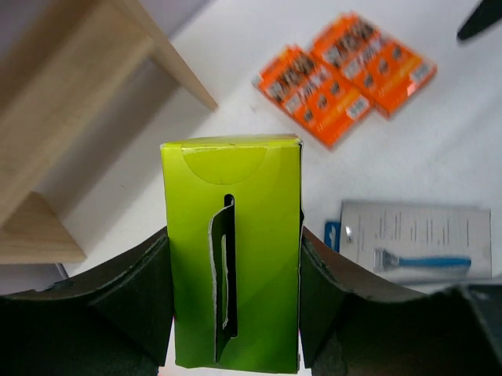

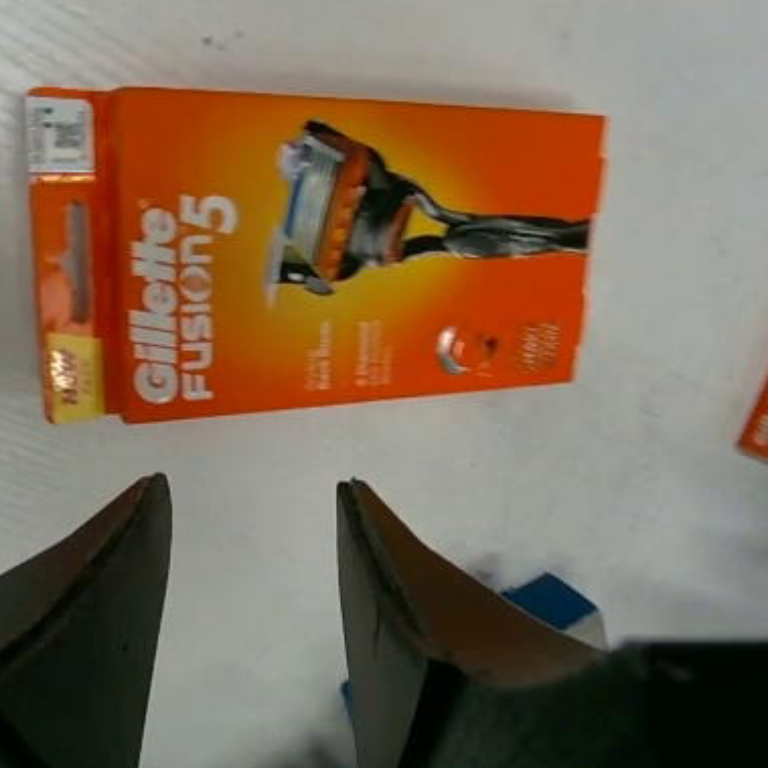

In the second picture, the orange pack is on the left.
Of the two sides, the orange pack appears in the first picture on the right.
